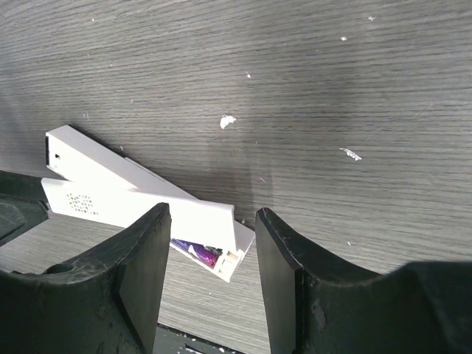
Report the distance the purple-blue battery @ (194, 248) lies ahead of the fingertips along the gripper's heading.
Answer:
0.3 in.
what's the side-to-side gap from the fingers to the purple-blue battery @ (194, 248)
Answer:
Left: 0.5 in.
